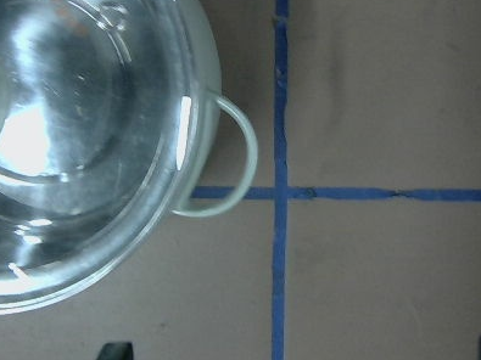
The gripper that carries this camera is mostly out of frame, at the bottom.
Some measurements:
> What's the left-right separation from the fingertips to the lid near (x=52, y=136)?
Left 0.157 metres.
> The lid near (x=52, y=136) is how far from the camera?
0.395 metres.
